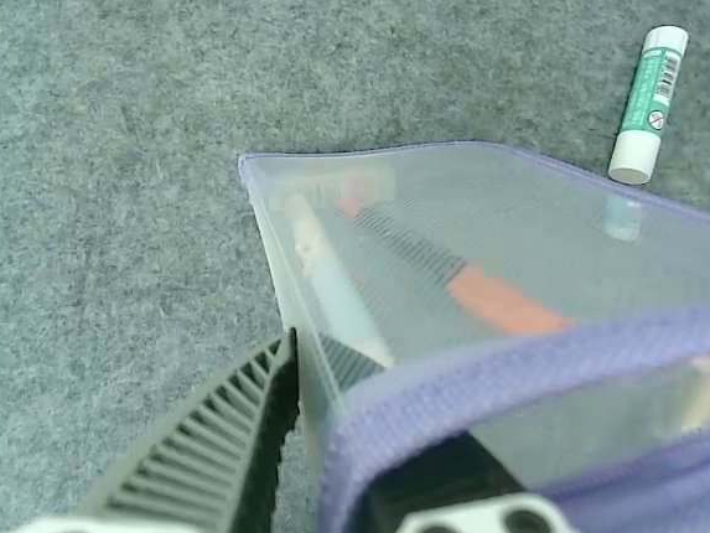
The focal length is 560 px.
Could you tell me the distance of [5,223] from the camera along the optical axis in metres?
0.260

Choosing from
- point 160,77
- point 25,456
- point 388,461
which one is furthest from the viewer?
point 160,77

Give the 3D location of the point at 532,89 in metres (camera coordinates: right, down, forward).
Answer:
(0.094, -0.094, 0.300)

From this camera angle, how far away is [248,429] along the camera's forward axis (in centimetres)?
9.9

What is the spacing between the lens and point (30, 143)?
26.5 centimetres

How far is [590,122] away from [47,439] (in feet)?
1.021

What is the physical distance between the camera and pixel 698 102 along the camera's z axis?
31.1 centimetres

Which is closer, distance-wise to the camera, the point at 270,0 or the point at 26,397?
the point at 26,397

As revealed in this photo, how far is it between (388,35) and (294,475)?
226 mm

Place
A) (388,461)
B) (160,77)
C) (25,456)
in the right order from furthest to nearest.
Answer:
1. (160,77)
2. (25,456)
3. (388,461)

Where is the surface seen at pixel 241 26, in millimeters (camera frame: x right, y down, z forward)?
(-58, -122, 283)

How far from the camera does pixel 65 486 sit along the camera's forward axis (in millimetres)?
252

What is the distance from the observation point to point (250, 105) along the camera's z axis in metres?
0.280

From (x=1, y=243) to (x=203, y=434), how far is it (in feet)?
0.714

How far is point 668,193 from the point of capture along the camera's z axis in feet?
0.993

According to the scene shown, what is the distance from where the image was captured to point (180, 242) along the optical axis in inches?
10.58

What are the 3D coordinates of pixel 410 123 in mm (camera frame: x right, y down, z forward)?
(29, -74, 289)

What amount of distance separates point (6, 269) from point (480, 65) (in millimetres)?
256

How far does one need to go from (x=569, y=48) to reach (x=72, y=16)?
10.14 inches

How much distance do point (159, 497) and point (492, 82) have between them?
0.271m

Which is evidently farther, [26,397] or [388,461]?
[26,397]

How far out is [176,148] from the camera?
0.273 metres

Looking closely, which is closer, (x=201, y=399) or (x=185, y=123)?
(x=201, y=399)
